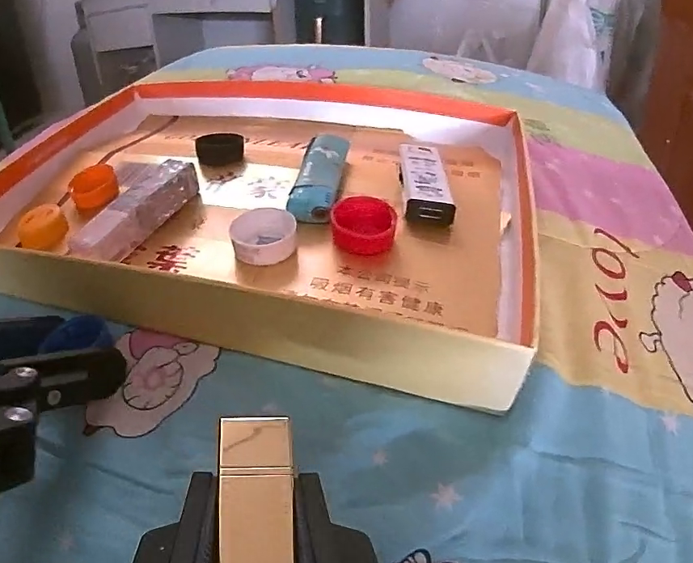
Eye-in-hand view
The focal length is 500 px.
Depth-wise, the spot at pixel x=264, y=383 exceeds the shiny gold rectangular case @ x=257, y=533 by 7.8 cm.
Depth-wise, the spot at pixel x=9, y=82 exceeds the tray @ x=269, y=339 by 202.2 cm.
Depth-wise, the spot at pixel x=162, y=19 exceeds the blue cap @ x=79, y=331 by 152.5 cm.
